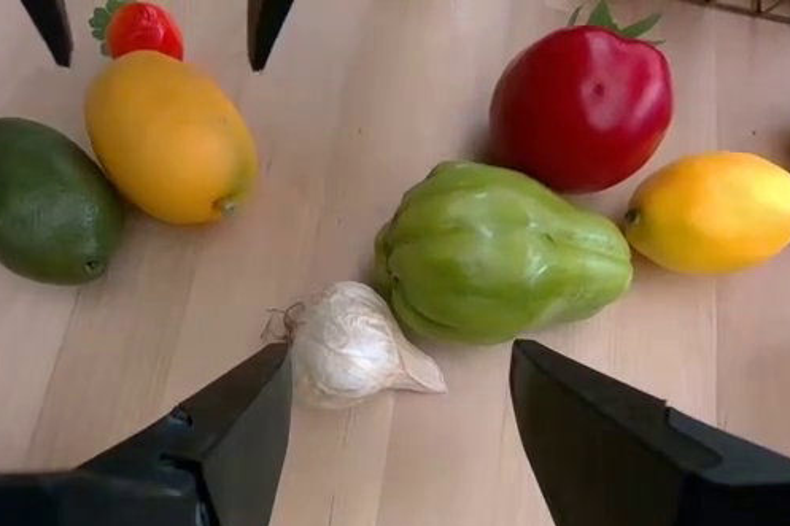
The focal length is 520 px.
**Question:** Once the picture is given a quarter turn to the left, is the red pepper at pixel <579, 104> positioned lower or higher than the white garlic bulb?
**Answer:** higher

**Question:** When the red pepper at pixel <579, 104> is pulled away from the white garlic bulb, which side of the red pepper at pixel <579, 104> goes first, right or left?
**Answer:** right

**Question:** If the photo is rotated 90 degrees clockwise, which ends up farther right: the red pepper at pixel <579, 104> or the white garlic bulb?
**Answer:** the red pepper

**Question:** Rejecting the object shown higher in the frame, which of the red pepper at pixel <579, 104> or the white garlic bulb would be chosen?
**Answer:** the white garlic bulb

